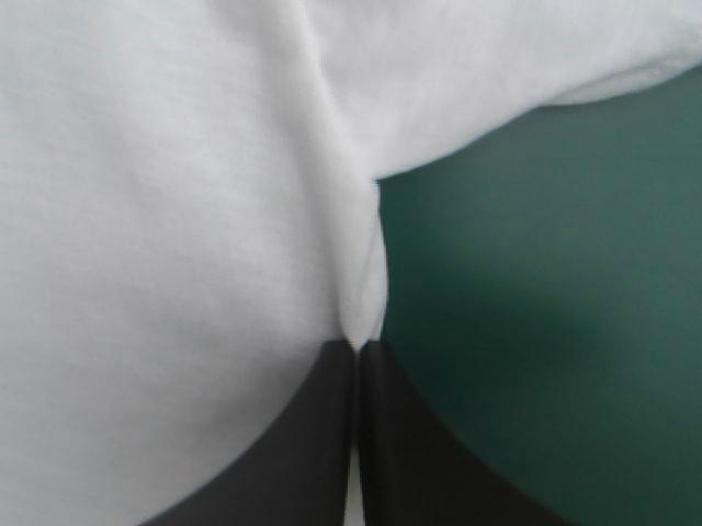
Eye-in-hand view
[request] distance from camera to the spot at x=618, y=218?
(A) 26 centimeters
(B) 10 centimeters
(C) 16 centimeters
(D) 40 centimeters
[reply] B
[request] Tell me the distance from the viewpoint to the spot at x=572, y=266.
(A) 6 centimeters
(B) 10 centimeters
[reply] B
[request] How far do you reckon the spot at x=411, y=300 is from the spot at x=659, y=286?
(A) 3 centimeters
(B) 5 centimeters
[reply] B
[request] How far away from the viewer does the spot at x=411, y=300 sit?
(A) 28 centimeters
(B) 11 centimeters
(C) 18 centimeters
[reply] B
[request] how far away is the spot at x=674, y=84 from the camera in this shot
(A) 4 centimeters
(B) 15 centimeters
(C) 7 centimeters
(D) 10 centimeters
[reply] D
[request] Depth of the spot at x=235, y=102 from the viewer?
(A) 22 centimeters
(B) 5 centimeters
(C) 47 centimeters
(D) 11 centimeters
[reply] D
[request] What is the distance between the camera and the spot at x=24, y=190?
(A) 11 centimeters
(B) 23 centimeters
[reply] A
